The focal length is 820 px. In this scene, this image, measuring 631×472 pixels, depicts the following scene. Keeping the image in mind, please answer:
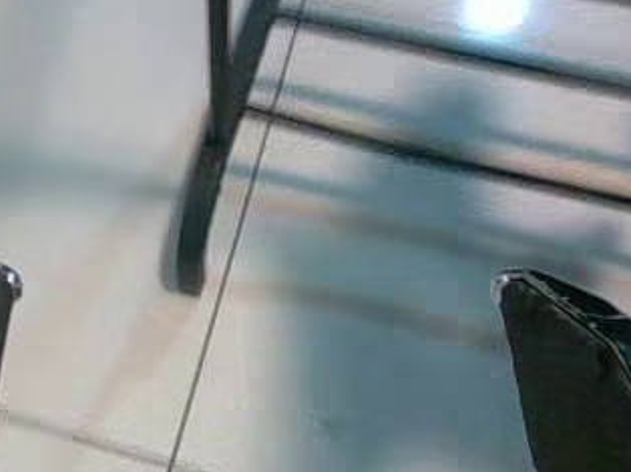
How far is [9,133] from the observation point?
81.0 cm

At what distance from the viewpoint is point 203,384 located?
0.713m

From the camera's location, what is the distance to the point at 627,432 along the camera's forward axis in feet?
0.283

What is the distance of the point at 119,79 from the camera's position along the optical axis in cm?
84.5

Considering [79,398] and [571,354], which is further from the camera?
[79,398]

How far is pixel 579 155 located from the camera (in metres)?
0.844

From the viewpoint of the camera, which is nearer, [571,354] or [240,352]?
[571,354]

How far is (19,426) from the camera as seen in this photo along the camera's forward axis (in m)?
0.686

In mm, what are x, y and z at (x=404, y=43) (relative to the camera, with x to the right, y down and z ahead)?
(93, -204, 864)

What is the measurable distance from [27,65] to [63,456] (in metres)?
0.423

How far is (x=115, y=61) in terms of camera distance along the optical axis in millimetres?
855

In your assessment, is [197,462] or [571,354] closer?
[571,354]

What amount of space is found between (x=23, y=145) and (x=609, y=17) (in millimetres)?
650

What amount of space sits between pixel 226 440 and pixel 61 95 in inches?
15.80

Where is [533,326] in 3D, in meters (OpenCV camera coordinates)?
(0.027, 0.011, 0.109)

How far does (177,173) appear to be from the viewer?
80.0 centimetres

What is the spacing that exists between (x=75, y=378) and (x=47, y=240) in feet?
0.467

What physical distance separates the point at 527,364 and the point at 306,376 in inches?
24.47

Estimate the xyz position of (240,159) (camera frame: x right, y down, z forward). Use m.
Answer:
(-0.076, -0.077, 0.808)

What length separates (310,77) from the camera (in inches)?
34.05

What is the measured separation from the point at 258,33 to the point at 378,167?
0.606ft
